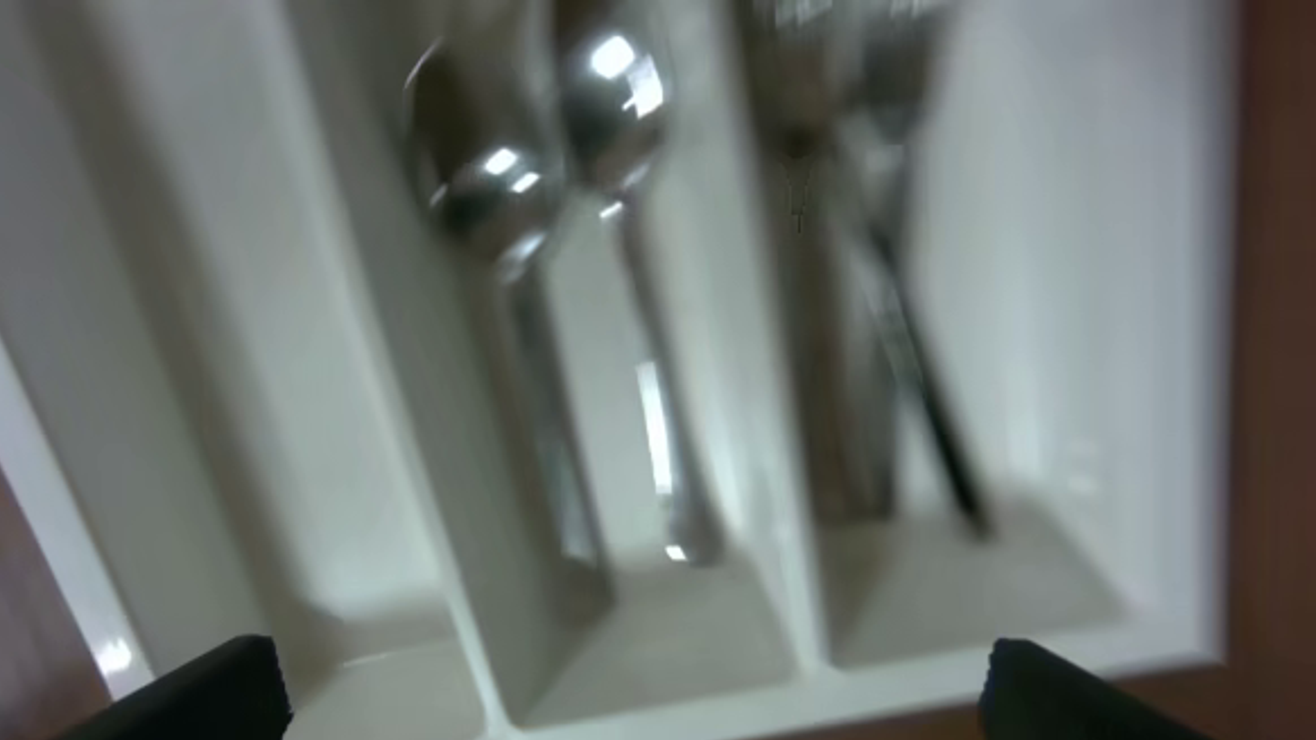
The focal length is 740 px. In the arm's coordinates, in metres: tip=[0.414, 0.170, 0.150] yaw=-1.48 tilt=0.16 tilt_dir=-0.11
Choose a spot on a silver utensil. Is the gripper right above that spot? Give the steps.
Silver utensil: pixel (616, 89)
Spot straight below the gripper: (614, 380)
Offset right in the picture ≈ 0.000 m
Offset up in the picture ≈ 0.092 m
Picture right, in the arm's axes = (cos(yaw), sin(yaw)) = (cos(-1.48), sin(-1.48)) = (0.091, -0.996)
Picture up, in the arm's axes = (-sin(yaw), cos(yaw)) = (0.996, 0.091)
Move = offset right · picture right + offset up · picture up = 0.000 · (0.091, -0.996) + 0.092 · (0.996, 0.091) = (0.092, 0.008) m
New position = tip + move = (0.414, 0.170) + (0.092, 0.008) = (0.506, 0.178) m
Distance to move = √(0.092² + 0.008²) = 0.092 m
Lined up (within 0.02 m)? 0.092 ≥ 0.02, so no
